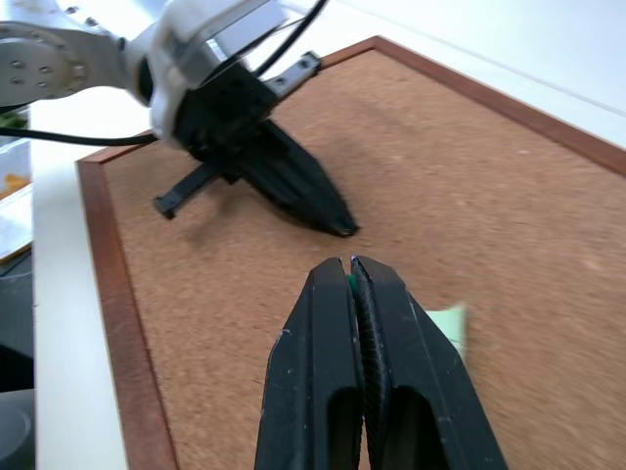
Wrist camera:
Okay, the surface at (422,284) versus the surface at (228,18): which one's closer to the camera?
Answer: surface at (228,18)
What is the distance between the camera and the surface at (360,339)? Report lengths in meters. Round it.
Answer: 0.08
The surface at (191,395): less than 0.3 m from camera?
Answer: Yes
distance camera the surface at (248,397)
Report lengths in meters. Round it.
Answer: 0.16
